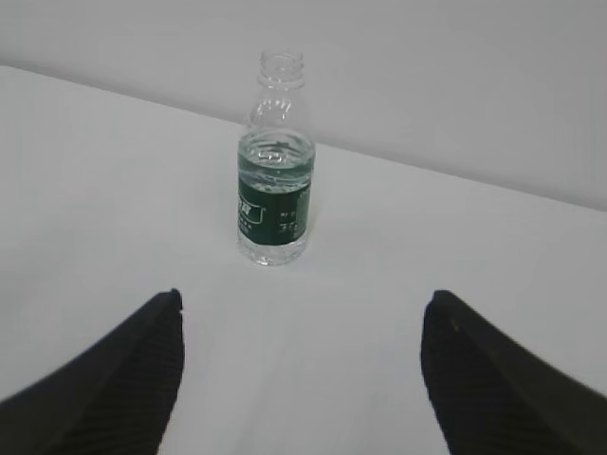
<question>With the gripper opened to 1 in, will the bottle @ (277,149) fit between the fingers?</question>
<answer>Nope.</answer>
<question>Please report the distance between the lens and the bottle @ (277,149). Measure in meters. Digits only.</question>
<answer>0.337</answer>
